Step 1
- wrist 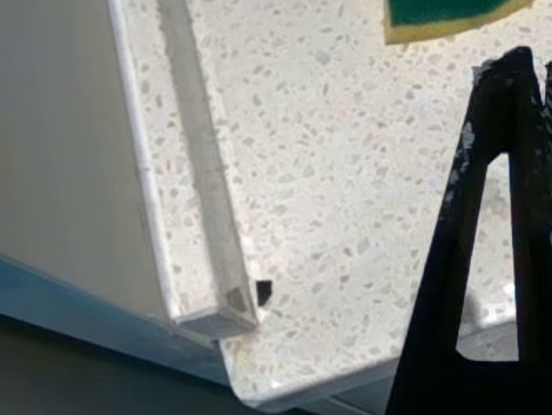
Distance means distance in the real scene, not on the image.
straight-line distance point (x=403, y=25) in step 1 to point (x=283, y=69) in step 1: 4.4 centimetres.
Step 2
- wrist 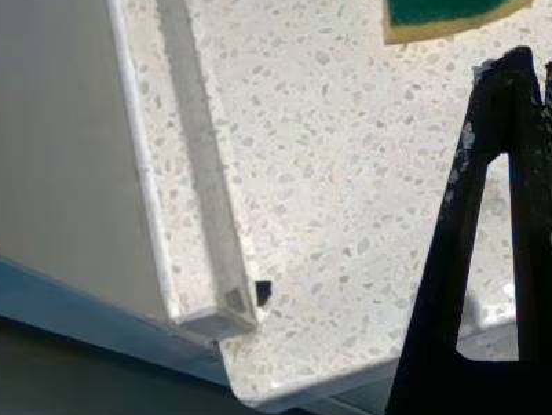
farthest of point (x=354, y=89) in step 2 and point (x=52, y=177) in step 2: Point (x=354, y=89) in step 2.
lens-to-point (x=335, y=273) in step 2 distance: 28.9 centimetres.
